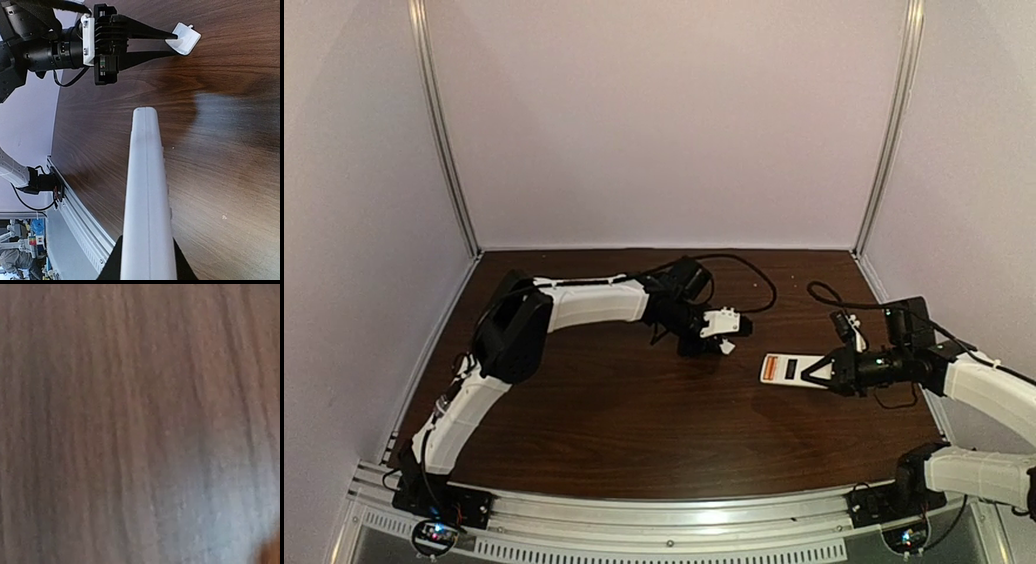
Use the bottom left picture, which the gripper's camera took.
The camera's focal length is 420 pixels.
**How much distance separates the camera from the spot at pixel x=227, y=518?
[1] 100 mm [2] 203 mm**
1

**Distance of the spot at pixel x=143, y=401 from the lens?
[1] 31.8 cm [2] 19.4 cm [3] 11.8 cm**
3

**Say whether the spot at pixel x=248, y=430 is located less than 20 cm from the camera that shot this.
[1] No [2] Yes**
2

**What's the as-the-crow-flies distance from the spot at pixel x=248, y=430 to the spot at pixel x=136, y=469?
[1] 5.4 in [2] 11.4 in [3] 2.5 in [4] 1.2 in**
4

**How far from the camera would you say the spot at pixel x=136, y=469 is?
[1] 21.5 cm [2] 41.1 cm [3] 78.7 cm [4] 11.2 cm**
4

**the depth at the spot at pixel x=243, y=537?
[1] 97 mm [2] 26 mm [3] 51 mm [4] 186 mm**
1

